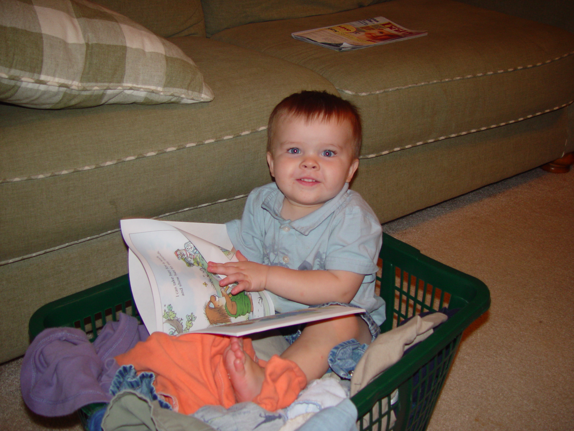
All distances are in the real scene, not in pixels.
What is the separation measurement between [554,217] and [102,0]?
52.4 inches

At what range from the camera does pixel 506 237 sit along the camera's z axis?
1.26m

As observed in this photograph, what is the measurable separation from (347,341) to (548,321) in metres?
0.52

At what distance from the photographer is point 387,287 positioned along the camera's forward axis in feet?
2.89

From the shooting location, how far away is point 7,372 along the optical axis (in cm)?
86

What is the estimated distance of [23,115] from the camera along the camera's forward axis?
763 mm

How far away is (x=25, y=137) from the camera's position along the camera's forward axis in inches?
28.2

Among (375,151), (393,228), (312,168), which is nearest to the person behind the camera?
(312,168)

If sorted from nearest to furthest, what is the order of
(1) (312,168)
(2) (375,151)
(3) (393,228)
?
(1) (312,168) < (2) (375,151) < (3) (393,228)

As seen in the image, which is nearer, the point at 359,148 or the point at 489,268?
the point at 359,148

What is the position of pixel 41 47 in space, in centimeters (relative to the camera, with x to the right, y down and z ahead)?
(-36, -25, 71)

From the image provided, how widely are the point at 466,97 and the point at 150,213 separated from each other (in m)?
0.79

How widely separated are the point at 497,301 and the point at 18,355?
3.10ft

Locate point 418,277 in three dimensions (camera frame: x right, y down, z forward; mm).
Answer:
(214, 100, 779)

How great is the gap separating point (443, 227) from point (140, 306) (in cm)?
88

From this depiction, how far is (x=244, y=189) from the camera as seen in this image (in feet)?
3.12

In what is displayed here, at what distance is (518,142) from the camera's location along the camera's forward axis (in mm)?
1402

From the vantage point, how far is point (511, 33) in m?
1.33

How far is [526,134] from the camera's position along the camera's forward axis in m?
1.41

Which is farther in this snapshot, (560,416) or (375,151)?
(375,151)

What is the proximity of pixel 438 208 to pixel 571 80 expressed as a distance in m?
0.52

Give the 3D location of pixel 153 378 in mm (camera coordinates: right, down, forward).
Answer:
(-161, 195, 576)

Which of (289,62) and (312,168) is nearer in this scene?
(312,168)
